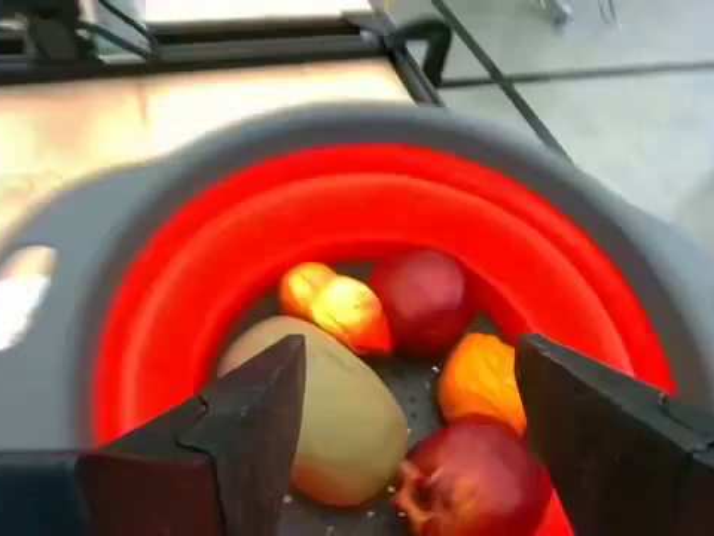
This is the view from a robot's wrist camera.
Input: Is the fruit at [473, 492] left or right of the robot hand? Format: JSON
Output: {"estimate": "right"}
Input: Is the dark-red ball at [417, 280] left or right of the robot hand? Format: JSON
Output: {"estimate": "right"}
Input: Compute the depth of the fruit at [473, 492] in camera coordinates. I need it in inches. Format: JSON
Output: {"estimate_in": 6.0}
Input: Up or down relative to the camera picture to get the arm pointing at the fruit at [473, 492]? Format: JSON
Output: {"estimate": "down"}
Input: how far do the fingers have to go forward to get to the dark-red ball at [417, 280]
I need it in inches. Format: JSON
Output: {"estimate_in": 3.4}
